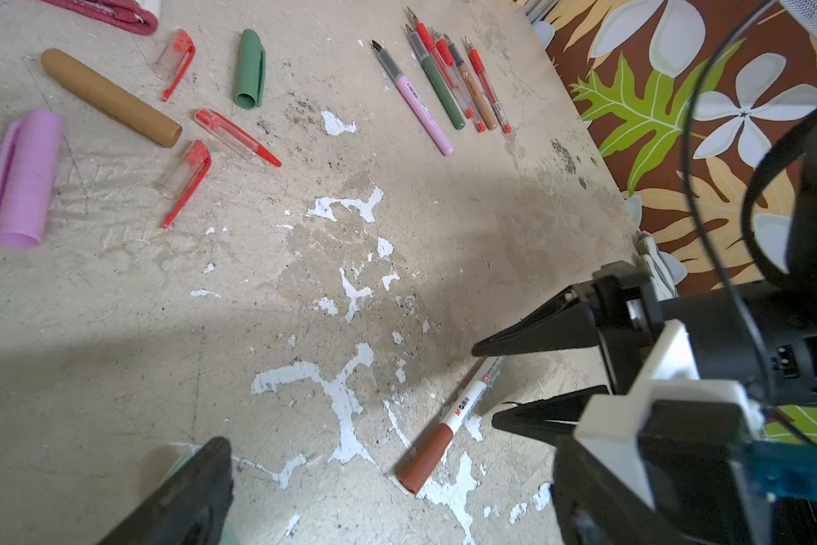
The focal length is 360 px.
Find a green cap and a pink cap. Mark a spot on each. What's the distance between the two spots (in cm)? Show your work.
Green cap: at (251, 70), depth ≈ 23.1 cm
Pink cap: at (26, 164), depth ≈ 14.5 cm
Gap in the image plane ≈ 9.6 cm
Depth gap = 23.1 - 14.5 = 8.6 cm
Total distance = sqrt(gap in the image plane^2 + depth gap^2) = sqrt(9.6^2 + 8.6^2) = 12.9 cm
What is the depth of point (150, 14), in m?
0.203
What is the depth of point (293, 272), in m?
0.207
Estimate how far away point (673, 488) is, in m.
0.105
